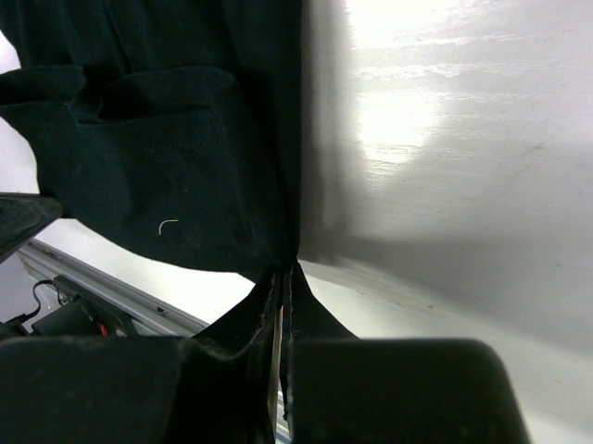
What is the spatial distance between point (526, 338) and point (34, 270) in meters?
0.67

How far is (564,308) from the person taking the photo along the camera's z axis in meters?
0.11

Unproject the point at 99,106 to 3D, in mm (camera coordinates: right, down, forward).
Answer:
(-97, -57, 177)

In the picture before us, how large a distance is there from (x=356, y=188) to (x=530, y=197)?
0.182 ft

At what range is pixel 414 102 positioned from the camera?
4.23 inches

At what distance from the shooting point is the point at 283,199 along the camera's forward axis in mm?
149

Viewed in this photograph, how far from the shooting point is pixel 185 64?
0.483 ft

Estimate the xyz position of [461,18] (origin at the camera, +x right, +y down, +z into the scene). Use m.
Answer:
(0.041, -0.052, 0.091)

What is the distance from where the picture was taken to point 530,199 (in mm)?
102

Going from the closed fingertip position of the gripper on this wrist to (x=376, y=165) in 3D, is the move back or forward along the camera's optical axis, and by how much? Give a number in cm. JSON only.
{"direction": "back", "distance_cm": 2.4}

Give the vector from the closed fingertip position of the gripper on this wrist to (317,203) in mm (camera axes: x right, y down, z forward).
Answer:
(13, -28, 1)

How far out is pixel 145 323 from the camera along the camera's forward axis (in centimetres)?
34.9

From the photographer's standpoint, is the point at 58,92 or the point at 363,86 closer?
the point at 363,86

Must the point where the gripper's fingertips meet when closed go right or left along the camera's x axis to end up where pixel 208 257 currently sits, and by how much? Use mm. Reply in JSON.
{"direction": "left", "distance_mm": 43}

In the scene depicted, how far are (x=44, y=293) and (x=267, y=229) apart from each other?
1.971 ft

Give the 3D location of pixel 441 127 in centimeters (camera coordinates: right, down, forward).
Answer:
(4.2, -2.9, 10.6)

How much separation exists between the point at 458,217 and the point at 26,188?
0.45 m

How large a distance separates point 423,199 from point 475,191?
17 millimetres

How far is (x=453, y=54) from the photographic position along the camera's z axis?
0.313 feet

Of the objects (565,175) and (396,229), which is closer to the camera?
(565,175)

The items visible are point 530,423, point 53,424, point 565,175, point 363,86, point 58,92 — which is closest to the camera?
point 53,424

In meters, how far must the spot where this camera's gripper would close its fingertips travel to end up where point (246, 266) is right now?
0.04

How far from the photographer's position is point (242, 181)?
14.7 cm

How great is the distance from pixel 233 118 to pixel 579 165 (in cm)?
10.9

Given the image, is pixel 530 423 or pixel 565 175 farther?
pixel 530 423

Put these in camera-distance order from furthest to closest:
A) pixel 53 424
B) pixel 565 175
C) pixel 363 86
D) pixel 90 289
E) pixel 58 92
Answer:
1. pixel 90 289
2. pixel 58 92
3. pixel 363 86
4. pixel 565 175
5. pixel 53 424

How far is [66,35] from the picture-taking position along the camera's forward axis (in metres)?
0.19
